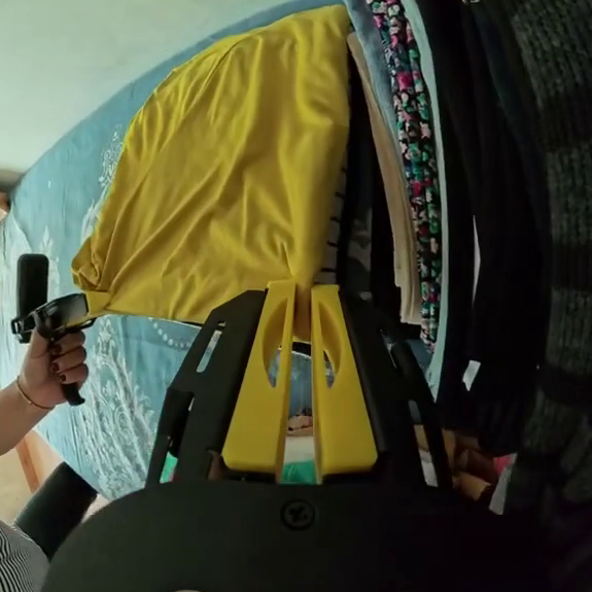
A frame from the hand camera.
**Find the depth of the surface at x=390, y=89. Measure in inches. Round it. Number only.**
9

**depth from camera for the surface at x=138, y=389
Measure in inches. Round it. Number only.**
25

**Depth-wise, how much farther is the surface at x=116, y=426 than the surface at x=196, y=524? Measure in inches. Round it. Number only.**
27

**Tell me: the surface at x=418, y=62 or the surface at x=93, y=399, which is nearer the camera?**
surface at x=418, y=62

